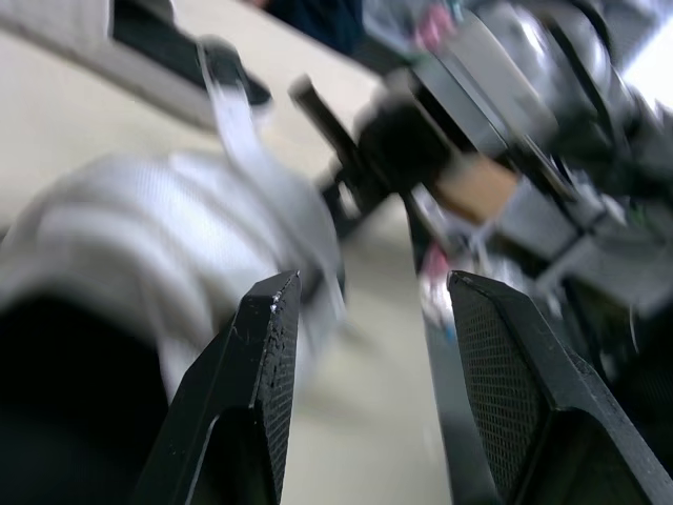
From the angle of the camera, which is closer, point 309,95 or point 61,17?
point 309,95

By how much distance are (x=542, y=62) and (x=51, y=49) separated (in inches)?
12.57

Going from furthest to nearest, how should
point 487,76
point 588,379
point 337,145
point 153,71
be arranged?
point 153,71 → point 337,145 → point 487,76 → point 588,379

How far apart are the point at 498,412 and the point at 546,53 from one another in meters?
0.18

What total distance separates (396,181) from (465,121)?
0.05m

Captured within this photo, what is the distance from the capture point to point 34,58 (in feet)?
0.90

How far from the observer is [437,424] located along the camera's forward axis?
0.728ft

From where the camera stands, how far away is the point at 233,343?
0.220 feet

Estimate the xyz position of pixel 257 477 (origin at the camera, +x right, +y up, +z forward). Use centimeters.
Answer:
(-1.2, -3.5, 6.3)

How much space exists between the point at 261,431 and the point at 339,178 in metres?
0.20

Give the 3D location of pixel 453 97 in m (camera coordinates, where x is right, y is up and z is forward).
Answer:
(0.049, 0.066, 0.173)

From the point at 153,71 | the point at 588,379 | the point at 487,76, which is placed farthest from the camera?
the point at 153,71

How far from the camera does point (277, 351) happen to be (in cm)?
7.3

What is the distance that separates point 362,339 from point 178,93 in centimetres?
22.1

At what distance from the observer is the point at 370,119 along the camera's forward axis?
20.9cm

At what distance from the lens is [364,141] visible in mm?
212

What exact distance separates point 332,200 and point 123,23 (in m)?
0.22

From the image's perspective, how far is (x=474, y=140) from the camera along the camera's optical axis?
0.18 m

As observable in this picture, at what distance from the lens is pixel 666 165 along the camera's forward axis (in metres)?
0.29

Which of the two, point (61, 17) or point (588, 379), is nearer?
point (588, 379)

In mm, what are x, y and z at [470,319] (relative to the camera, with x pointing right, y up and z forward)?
(29, -14, 88)

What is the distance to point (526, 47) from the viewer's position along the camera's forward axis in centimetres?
17.4

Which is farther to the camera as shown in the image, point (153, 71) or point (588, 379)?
point (153, 71)
